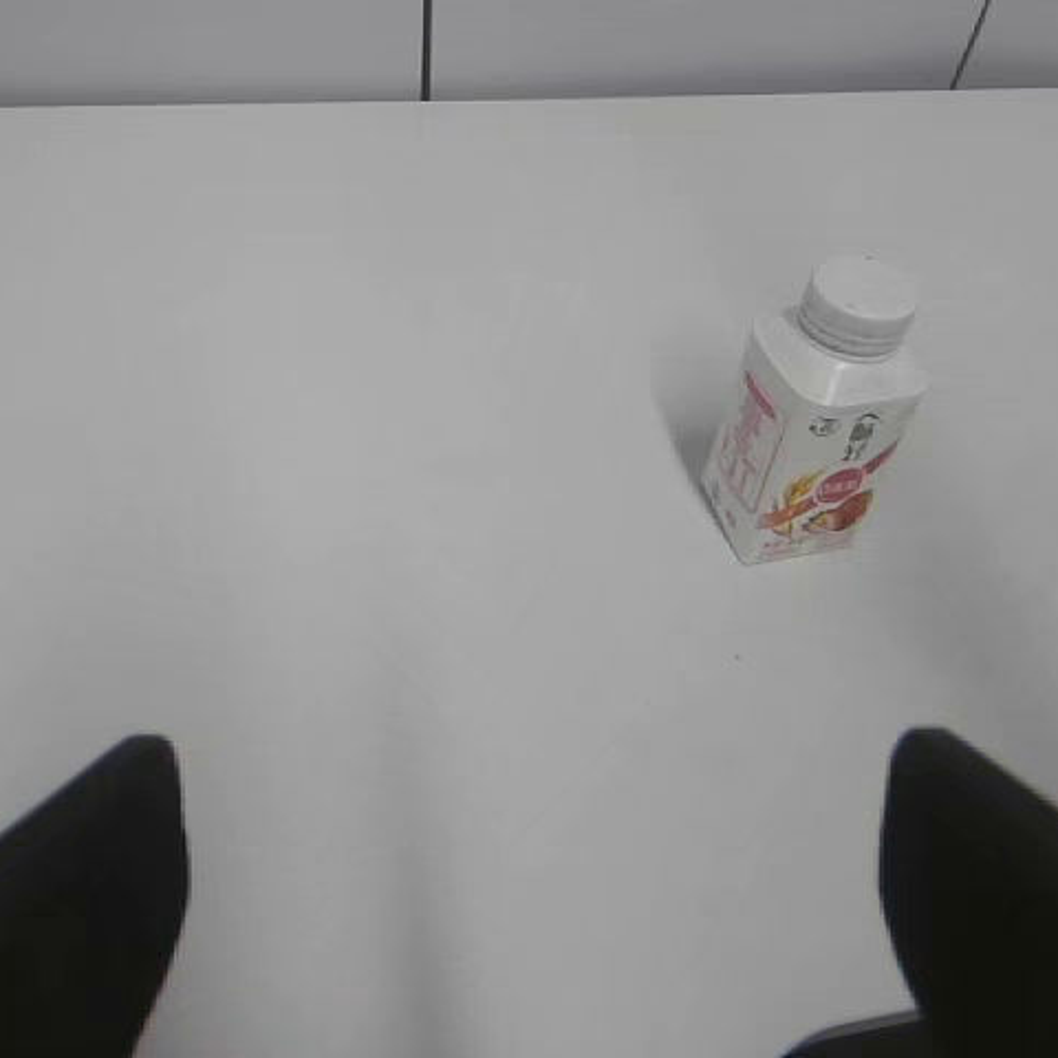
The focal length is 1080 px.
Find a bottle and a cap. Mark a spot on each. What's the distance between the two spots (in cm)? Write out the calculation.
Bottle: at (812, 437), depth: about 36.0 cm
Cap: at (854, 307), depth: about 33.9 cm
Gap across the image: about 4.0 cm
Depth gap = 36.0 - 33.9 = 2.1 cm
Straight-line distance = sqrt(gap across the image^2 + depth gap^2) = sqrt(4.0^2 + 2.1^2) = 4.5 cm
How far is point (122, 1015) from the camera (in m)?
0.103
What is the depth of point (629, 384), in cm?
48.4
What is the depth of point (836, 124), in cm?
65.9
